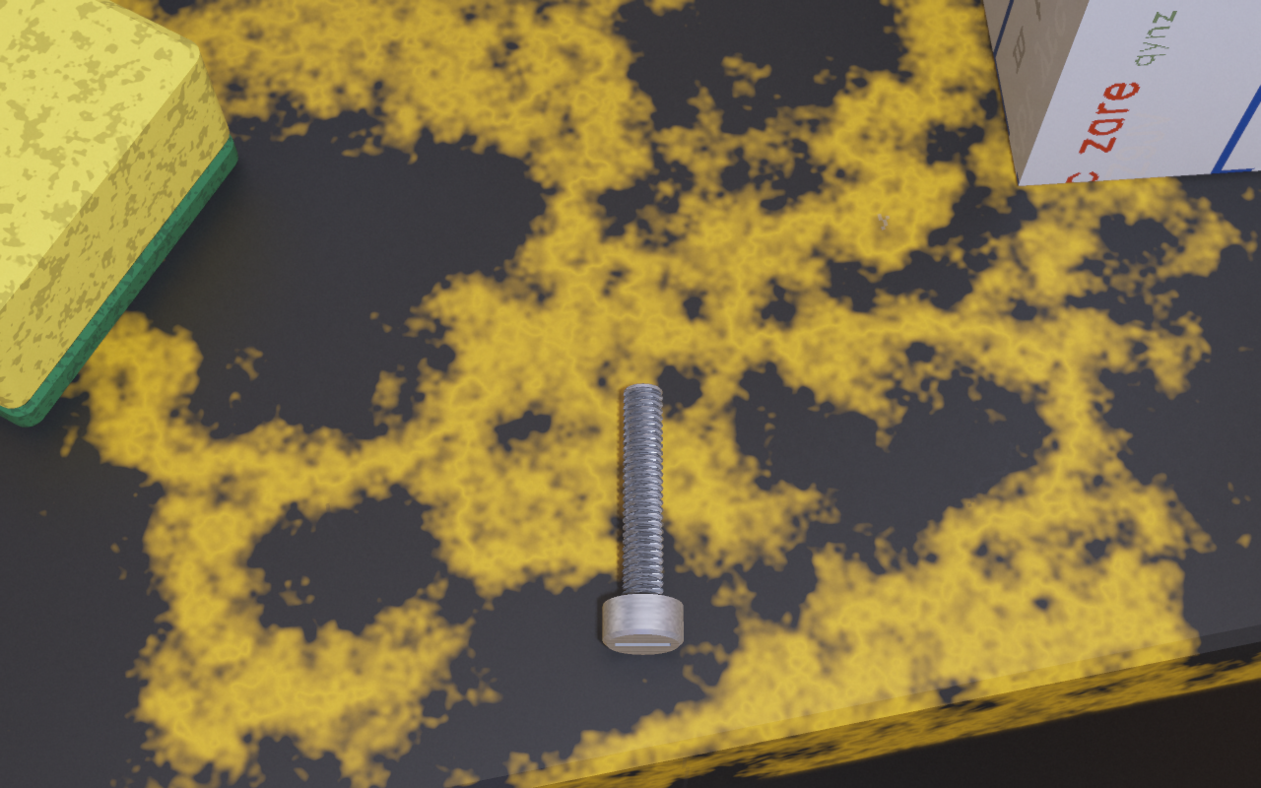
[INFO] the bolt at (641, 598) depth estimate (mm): 247
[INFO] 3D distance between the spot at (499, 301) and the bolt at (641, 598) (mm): 58
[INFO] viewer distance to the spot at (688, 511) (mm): 264
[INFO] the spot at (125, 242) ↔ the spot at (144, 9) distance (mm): 55
